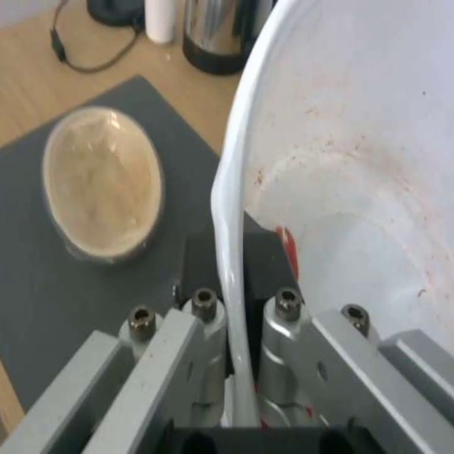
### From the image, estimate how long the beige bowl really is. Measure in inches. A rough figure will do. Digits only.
8

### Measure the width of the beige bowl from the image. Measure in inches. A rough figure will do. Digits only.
6

